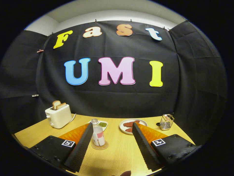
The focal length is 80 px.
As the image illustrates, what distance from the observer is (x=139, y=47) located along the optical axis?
0.70m

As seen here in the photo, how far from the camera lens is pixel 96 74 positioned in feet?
2.41

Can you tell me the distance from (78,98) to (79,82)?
0.639 ft

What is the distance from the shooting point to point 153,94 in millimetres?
729

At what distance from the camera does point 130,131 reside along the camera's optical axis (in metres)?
0.39

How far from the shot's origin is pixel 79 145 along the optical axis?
0.06m

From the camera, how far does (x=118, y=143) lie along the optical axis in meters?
0.30

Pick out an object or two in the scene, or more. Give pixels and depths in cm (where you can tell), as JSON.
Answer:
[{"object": "small white dish", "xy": [102, 124]}, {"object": "round brown coaster", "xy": [100, 147], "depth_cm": 25.9}, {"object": "small clear bottle", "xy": [98, 135]}, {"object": "wooden table", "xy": [116, 156]}, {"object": "white plate", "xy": [131, 126]}, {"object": "white toaster", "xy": [58, 116], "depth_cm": 42.0}]

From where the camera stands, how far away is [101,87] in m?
0.74

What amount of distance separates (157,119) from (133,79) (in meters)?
0.47

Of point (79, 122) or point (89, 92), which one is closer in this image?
point (79, 122)

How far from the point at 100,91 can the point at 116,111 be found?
270 millimetres

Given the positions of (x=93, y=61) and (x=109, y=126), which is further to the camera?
(x=93, y=61)

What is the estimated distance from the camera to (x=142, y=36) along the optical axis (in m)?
0.69

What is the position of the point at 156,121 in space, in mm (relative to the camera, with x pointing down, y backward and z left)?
(309, -549, -329)

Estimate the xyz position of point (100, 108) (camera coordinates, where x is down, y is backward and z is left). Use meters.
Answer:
(0.229, -0.760, 0.168)

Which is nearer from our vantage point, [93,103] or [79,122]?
[79,122]

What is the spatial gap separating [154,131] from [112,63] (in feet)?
2.35
